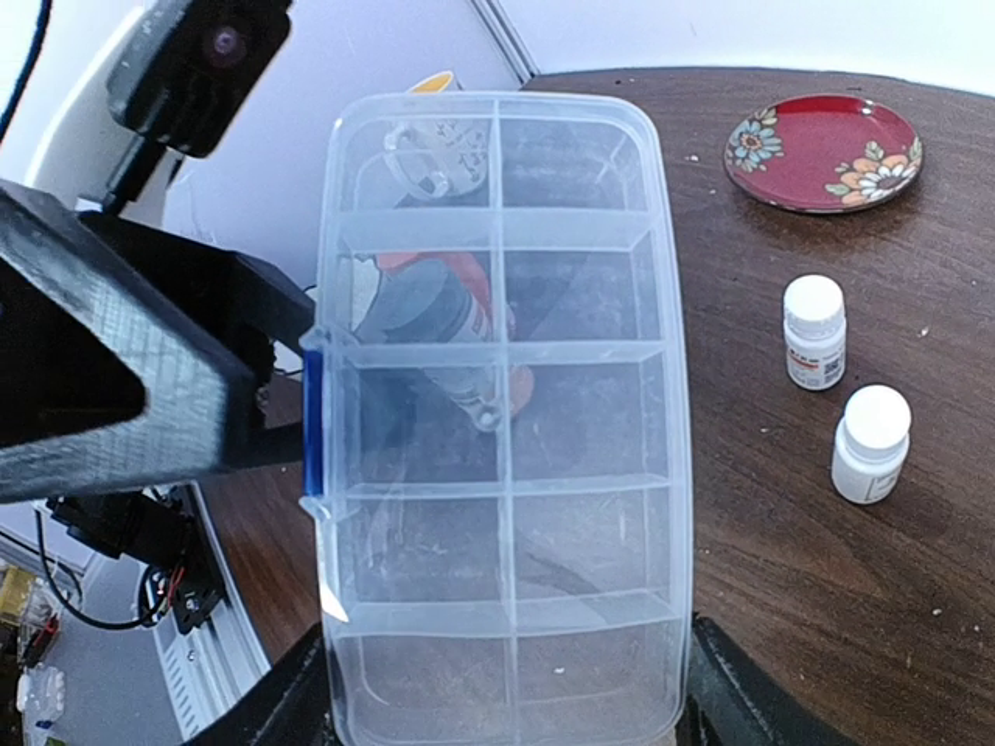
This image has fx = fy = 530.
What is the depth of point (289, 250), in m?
0.632
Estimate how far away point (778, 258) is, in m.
0.310
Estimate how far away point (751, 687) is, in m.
0.063
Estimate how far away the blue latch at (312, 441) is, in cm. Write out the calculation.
Physical size ≈ 2.4 cm
Edges: (312, 350), (312, 495)
Size in pixels = 495 - 350 = 145 px
Distance = focal length * physical size / size in pixels = 530 * 2.4 / 145 = 8.8 cm
